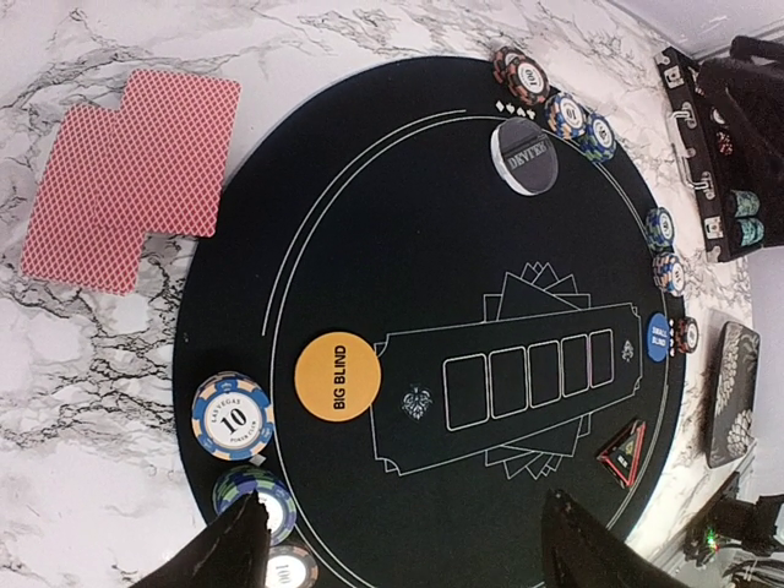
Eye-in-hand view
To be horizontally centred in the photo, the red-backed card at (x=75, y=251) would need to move right.
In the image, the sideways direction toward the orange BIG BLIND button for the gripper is left.
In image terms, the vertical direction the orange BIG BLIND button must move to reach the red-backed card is up.
